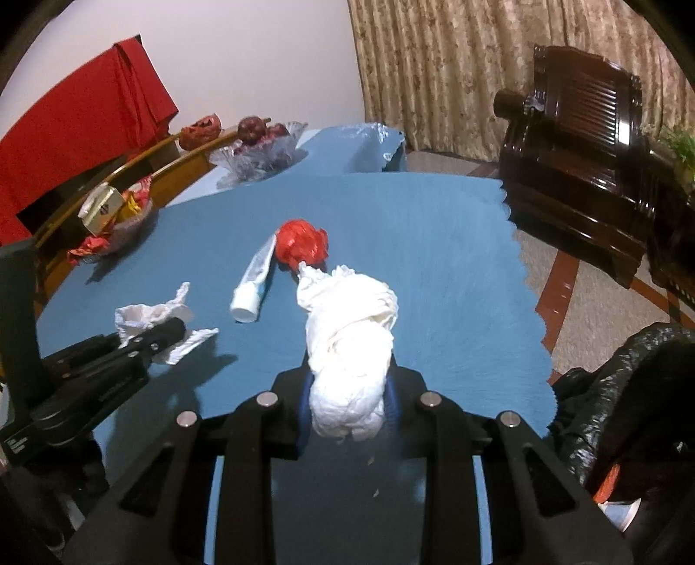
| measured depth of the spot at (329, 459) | 0.150 metres |
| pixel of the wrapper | (301, 245) |
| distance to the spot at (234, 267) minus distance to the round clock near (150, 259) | Not in this picture |
